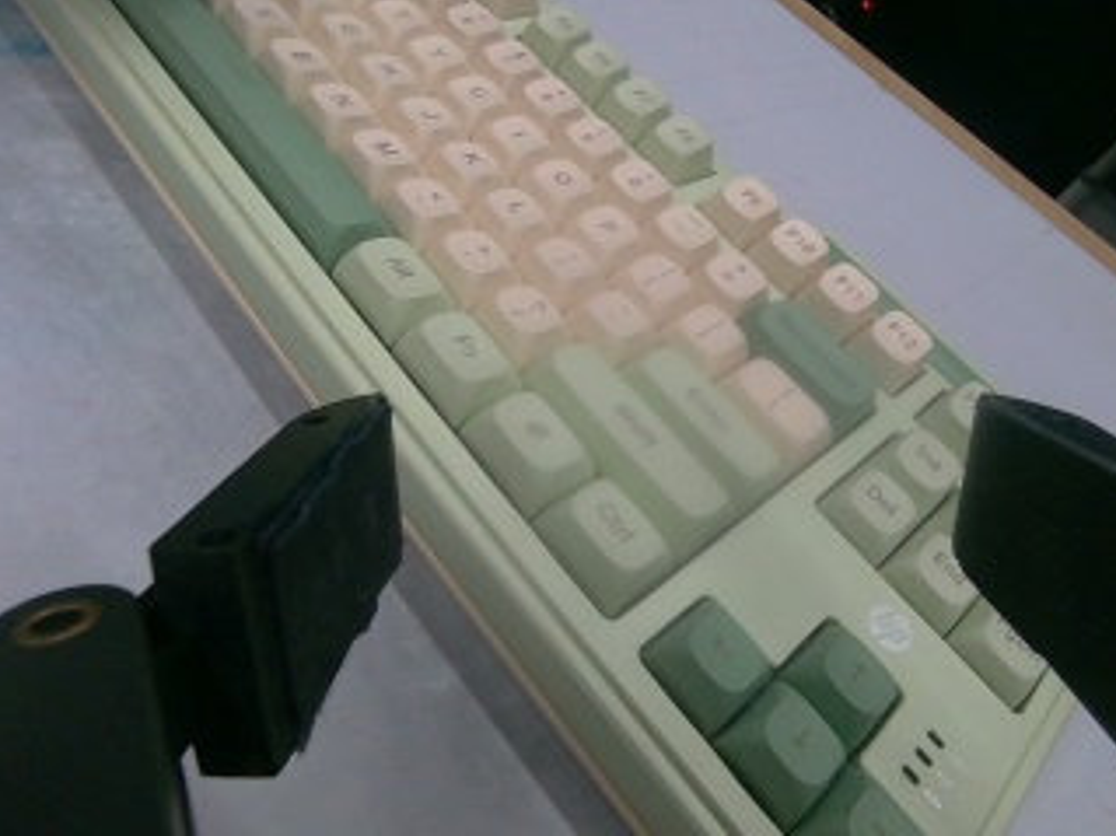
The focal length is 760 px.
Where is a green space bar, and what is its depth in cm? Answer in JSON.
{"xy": [302, 180], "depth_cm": 16.5}
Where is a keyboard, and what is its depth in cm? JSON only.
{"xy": [498, 250], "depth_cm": 17.3}
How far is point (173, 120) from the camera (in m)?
0.17
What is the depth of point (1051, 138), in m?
1.48
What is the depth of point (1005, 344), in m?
0.30
